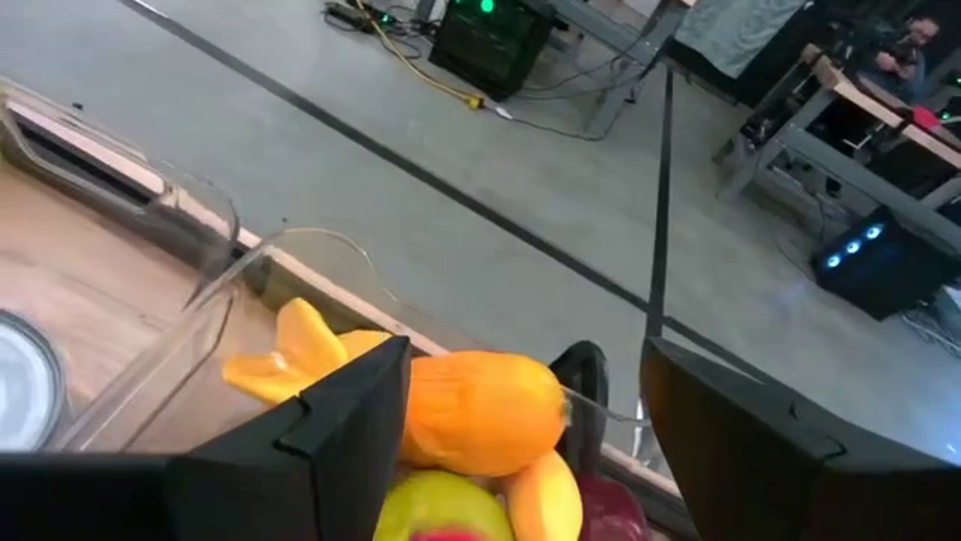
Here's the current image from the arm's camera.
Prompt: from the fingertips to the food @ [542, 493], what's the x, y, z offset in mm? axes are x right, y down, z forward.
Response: 17, 78, 103

